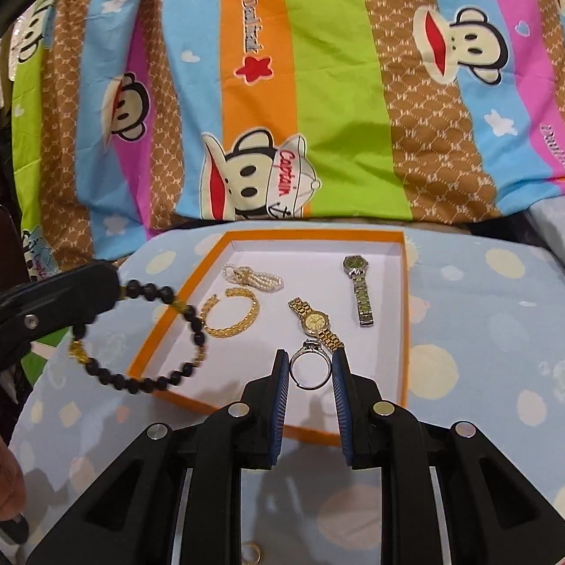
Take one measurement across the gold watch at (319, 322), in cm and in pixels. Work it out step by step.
Real size ≈ 2.3 cm
Endpoints: (304, 331), (328, 317)
Apparent size = sqrt((328 - 304)^2 + (331 - 317)^2) = 28 px
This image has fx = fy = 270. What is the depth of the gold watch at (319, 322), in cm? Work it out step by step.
Depth = focal length * real size / apparent size = 270 * 2.3 / 28 = 22.2 cm
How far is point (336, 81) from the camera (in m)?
0.344
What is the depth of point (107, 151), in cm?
40.9
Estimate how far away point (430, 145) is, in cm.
34.1
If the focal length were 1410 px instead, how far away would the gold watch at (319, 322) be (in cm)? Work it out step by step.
Depth = focal length * real size / apparent size = 1410 * 2.3 / 28 = 115.8 cm
